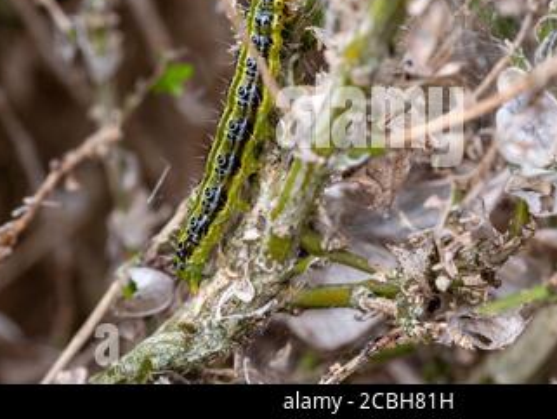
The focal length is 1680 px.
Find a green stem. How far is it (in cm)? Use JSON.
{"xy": [340, 294], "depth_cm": 17.7}
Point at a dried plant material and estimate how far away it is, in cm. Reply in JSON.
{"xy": [547, 157], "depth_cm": 16.0}
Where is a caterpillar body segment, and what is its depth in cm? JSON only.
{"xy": [238, 124], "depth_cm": 17.6}
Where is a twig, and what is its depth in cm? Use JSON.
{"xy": [531, 80], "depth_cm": 14.7}
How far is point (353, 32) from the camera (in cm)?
14.4
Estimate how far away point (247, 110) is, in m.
0.175
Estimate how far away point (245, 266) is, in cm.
17.0
